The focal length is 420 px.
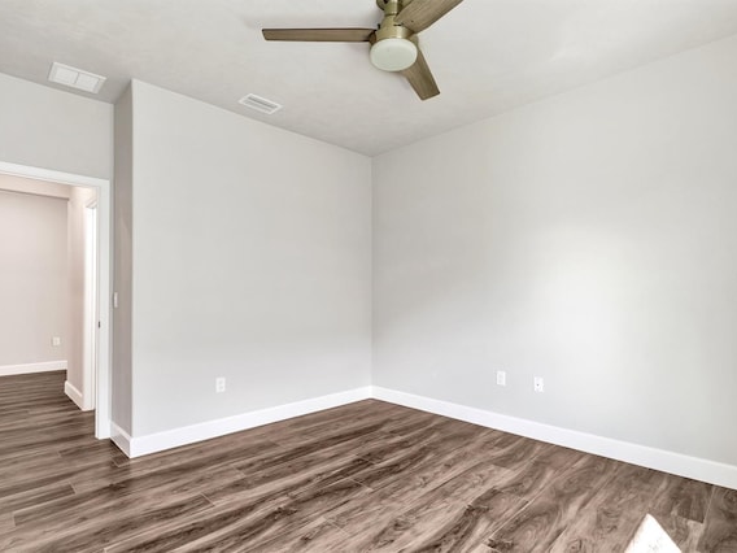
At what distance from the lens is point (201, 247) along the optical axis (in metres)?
3.43

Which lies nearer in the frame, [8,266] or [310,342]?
[310,342]

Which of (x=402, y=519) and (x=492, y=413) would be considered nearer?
(x=402, y=519)

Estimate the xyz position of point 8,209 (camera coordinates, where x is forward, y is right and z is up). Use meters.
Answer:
(5.87, -5.00, 0.93)

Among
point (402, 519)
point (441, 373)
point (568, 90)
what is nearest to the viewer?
point (402, 519)

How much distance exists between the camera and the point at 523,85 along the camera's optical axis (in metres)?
3.14

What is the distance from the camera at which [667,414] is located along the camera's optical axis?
276cm

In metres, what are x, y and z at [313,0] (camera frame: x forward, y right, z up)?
(2.24, -0.29, 1.46)

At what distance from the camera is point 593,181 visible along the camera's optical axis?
3125 mm

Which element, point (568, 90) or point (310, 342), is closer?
point (568, 90)

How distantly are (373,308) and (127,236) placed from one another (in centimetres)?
256

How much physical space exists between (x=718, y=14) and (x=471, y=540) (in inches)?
122

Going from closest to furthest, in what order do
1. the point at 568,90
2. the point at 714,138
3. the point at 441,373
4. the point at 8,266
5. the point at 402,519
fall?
the point at 402,519
the point at 714,138
the point at 568,90
the point at 441,373
the point at 8,266

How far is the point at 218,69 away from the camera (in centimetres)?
294

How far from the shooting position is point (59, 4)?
2281 millimetres

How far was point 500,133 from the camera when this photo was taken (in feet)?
12.0

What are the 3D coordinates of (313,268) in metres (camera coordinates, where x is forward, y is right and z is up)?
(4.26, -0.56, 0.08)

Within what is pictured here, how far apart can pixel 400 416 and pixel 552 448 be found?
138cm

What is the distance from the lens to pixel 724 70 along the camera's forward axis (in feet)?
8.50

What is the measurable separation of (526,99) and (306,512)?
10.8 ft

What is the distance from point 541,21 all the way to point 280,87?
1.83 m

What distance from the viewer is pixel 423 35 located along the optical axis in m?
2.52

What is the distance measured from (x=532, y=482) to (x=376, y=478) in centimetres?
97
